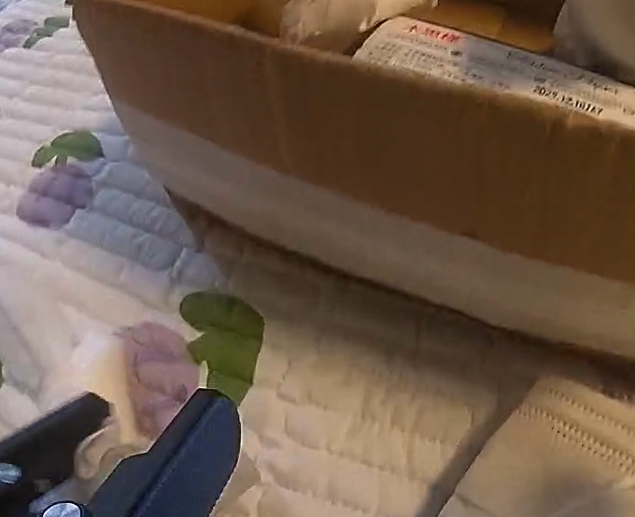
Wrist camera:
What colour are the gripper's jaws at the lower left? The gripper's jaws are black.
What's the as-the-crow-flies distance from the open cardboard box at [471, 187] to the printed packet at [499, 70]? (in inches) Roughly 3.0 in
Could you figure out which of the printed packet at [499, 70] and the open cardboard box at [471, 187] is farther away? The printed packet
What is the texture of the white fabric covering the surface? It looks quilted, with puffy stitched ridges.
Next: the surface at [525, 176] or the surface at [49, 297], which is closer to the camera? The surface at [525, 176]
Need to know the nearer one: the surface at [282, 368] or the surface at [83, 231]. The surface at [282, 368]
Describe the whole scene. An open cardboard box holding a printed packet and other items sits on a white quilted cover decorated with purple and green shapes. A pale piece of stitched fabric lies at the lower right, and a gripper reaches in from the lower left.
